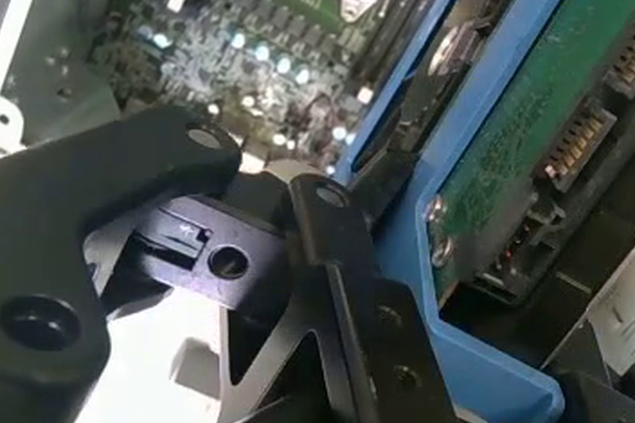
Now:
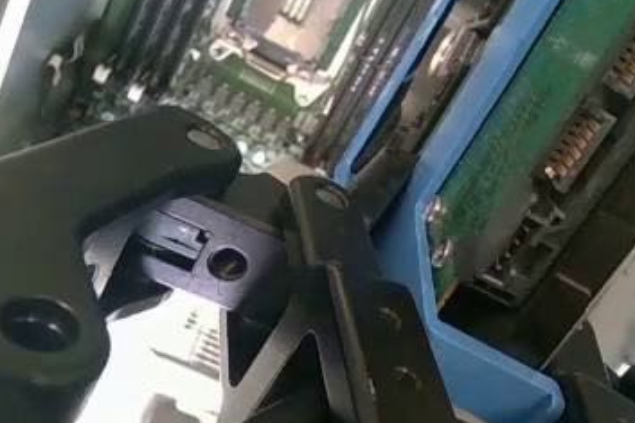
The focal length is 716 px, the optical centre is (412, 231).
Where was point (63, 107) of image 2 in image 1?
[101, 17]
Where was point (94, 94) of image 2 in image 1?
[131, 7]
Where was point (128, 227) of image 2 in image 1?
on the gripper
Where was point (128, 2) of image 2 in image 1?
out of view
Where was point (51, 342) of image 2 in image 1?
on the gripper
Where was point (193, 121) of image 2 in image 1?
on the gripper
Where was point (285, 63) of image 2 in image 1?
out of view
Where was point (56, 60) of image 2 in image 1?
out of view
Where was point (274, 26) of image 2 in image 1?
out of view
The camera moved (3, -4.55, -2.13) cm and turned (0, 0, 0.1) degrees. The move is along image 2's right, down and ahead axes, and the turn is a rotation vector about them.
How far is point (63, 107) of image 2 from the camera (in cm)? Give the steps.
In image 1: (101, 17)
Lens distortion: small
With the camera's turn undone = (101, 17) rotated by (0, 0, -0.1) degrees = (101, 18)
Parallax in y = 18 − 107 = -89 px
Pixels from centre = 18 − 231 = -213 px
Depth = (focal length × move down − pixels from centre × move ahead) / parallax = (716 × (-4.55) − (-213) × (-2.13)) / (-89) = (-3257.8 − 453.69) / (-89) = -3711.49 / (-89) = 41.7 cm
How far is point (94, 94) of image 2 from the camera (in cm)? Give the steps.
In image 1: (131, 7)
Lens distortion: small
With the camera's turn undone = (131, 7) rotated by (0, 0, -0.1) degrees = (131, 7)
Parallax in y = 7 − 94 = -87 px
Pixels from centre = 7 − 231 = -224 px
Depth = (focal length × move down − pixels from centre × move ahead) / parallax = (716 × (-4.55) − (-224) × (-2.13)) / (-87) = (-3257.8 − 477.12) / (-87) = -3734.92 / (-87) = 42.9 cm
